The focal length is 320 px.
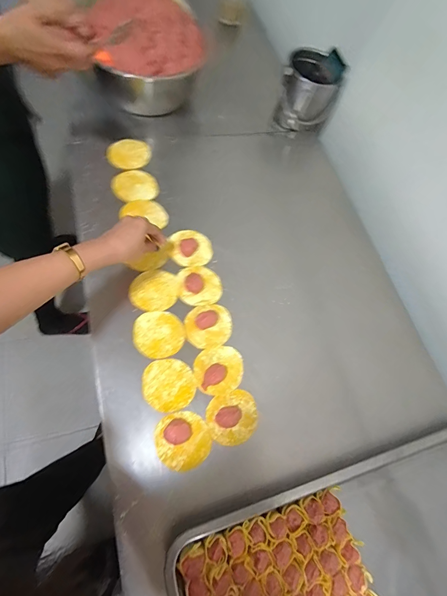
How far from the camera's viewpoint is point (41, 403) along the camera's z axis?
123.8cm

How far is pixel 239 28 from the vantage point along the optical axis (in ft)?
3.207

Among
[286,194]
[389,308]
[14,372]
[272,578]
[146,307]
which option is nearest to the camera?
[272,578]

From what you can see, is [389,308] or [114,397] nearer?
[114,397]

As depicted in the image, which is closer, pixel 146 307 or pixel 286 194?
pixel 146 307

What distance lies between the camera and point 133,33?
2.081 ft

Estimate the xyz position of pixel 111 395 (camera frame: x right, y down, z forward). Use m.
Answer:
(-0.175, 0.152, 0.499)

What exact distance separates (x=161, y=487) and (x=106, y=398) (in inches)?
6.12

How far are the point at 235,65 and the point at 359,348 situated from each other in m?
0.967

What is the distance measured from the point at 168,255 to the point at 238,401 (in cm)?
29.9

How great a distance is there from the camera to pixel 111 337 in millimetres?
544

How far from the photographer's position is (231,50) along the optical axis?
1.010m

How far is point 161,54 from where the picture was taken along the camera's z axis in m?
0.672

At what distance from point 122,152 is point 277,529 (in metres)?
0.738

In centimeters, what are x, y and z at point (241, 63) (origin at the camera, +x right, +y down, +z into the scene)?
(6.0, -77.1, 105.1)

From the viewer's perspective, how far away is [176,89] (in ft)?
2.421

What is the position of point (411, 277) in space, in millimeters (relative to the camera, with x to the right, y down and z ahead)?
(477, -51, 811)

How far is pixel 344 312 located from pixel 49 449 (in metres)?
1.121

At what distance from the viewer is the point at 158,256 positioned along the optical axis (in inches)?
24.14

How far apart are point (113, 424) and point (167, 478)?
0.114 m

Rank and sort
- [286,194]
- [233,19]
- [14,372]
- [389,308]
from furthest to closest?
[14,372] → [233,19] → [286,194] → [389,308]

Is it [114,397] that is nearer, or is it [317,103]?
[114,397]

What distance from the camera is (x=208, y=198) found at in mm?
849
